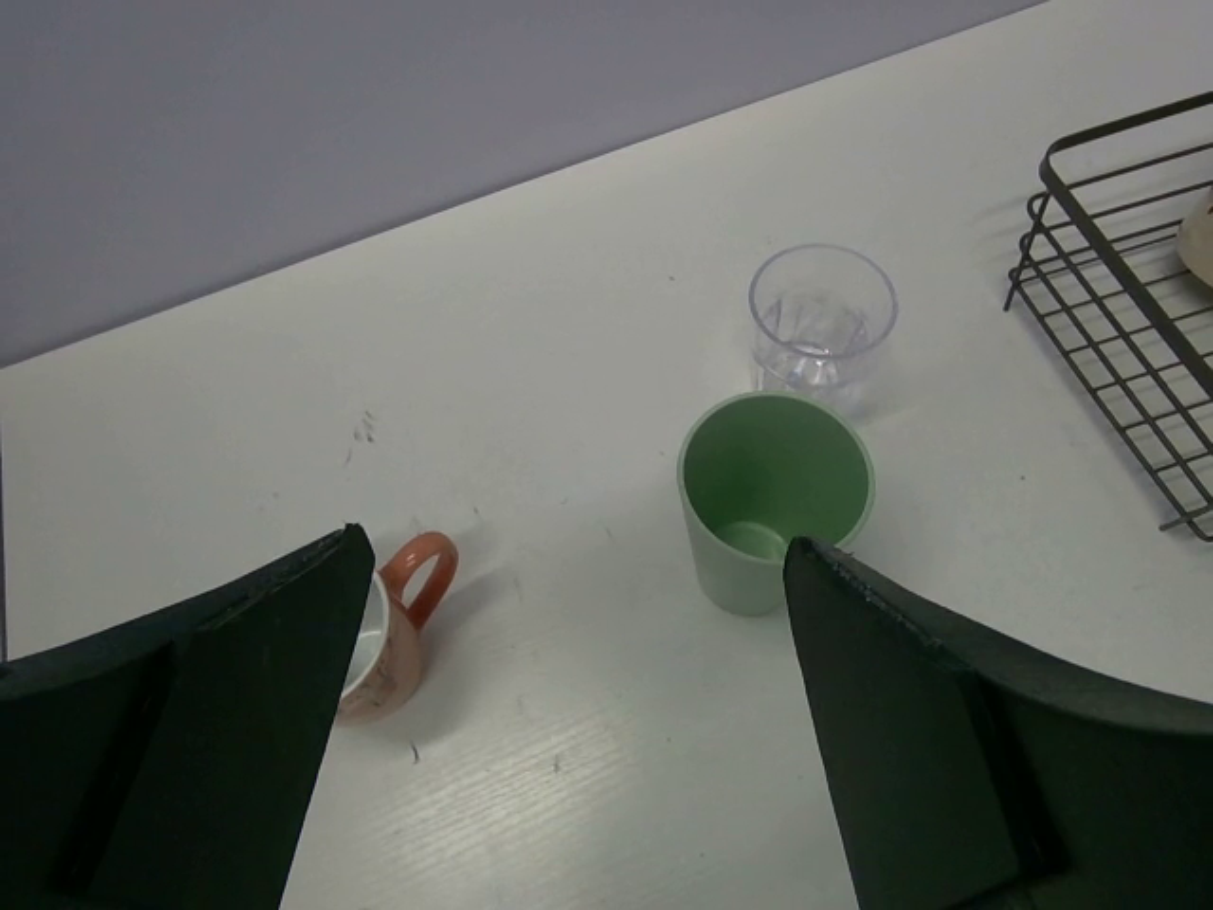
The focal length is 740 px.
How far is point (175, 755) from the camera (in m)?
0.085
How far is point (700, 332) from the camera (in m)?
0.525
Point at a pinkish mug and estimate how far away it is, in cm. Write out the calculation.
Location: (385, 664)
Edges: (367, 720), (426, 533)
Span in pixels = sqrt((426 - 367)^2 + (720 - 533)^2) = 196 px
Physical span: about 10.1 cm
Depth = focal length * physical span / span in pixels = 740 * 10.1 / 196 = 38.1 cm
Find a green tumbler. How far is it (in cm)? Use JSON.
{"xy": [772, 469], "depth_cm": 40.2}
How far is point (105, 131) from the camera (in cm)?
45.5
